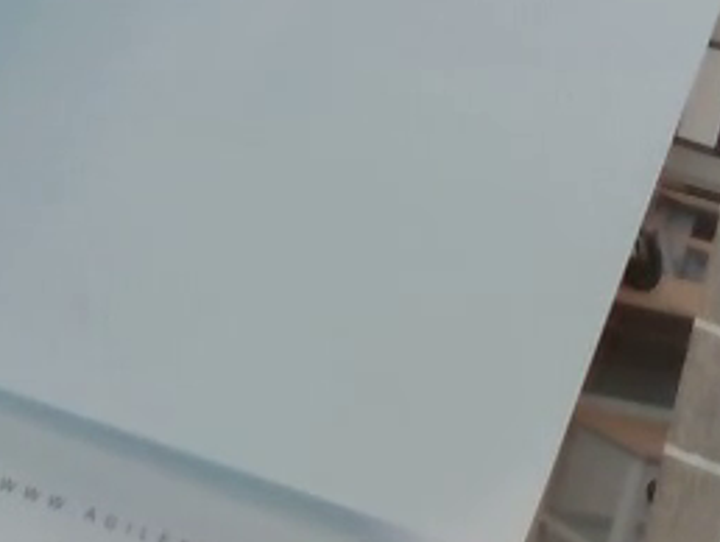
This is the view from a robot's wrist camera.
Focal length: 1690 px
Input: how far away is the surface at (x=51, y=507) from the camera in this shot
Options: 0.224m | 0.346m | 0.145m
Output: 0.346m
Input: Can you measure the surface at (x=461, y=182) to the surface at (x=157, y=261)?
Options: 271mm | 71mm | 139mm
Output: 71mm
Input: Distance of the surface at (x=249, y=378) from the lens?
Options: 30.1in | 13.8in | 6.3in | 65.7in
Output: 13.8in
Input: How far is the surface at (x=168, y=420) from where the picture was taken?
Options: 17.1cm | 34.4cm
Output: 34.4cm
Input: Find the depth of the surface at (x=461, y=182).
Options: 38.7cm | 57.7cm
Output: 38.7cm
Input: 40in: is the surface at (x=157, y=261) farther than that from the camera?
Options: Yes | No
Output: No
